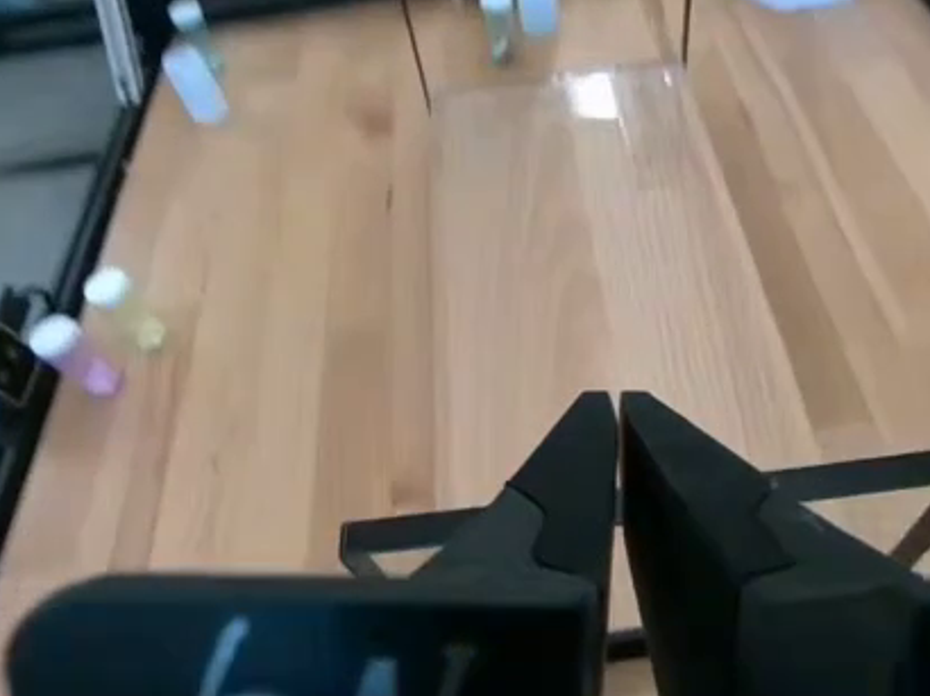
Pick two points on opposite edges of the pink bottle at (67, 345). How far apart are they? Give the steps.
Physical span ≈ 6.3 cm
Endpoints: (36, 323), (118, 383)
Span in the image = √((118 − 36)² + (383 − 323)²) = 102 px
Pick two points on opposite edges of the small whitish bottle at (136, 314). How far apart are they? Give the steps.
Physical span ≈ 6.6 cm
Endpoints: (92, 274), (162, 338)
Span in the image = √((162 − 92)² + (338 − 274)²) = 95 px
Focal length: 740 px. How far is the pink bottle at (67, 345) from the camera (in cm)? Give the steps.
Distance = focal length × physical span / span in the image = 740 × 6.3 / 102 = 45.7 cm
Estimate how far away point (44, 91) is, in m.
1.977
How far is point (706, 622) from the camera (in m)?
0.070
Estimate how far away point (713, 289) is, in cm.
43.6
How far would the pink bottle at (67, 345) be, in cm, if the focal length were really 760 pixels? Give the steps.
Distance = focal length × physical span / span in the image = 760 × 6.3 / 102 = 46.9 cm
